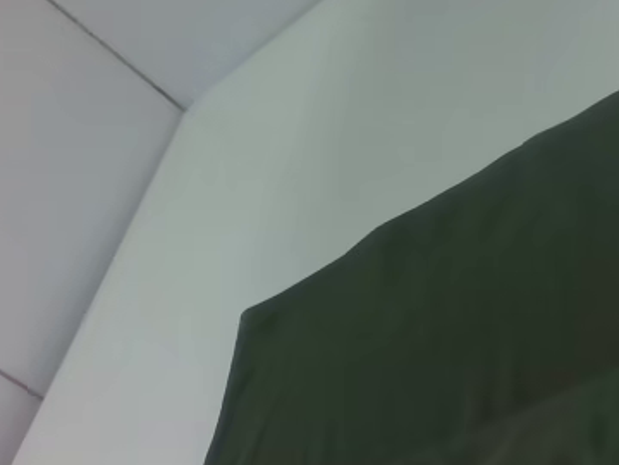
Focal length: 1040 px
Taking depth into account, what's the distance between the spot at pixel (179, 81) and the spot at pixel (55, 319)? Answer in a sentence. The Euclidean distance from the spot at pixel (179, 81) to the spot at pixel (55, 319) measures 12.2 in.
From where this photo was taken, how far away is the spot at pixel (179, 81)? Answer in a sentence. Along the camera's viewing axis, the spot at pixel (179, 81) is 46.5 in out.
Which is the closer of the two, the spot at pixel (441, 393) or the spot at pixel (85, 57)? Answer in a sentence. Between the spot at pixel (441, 393) and the spot at pixel (85, 57), the one closer to the camera is the spot at pixel (441, 393).
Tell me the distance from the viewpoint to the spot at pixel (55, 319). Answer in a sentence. The z-distance from the camera to the spot at pixel (55, 319) is 40.6 in.
